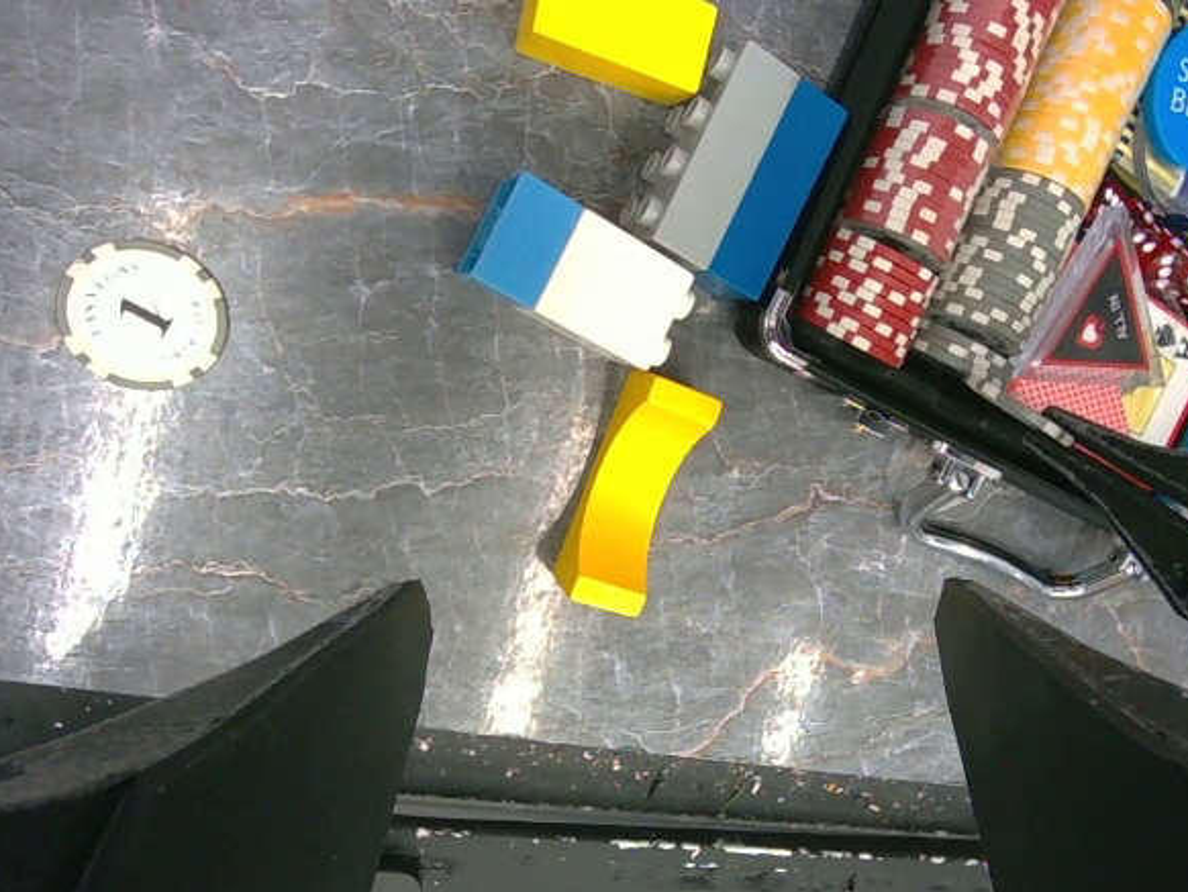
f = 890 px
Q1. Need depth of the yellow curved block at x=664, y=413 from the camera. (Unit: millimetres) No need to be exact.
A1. 277

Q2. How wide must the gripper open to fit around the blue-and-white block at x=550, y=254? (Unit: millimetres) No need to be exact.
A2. 33

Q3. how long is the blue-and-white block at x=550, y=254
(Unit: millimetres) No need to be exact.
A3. 60

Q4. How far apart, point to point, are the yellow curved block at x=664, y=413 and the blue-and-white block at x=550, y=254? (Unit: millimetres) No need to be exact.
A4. 61

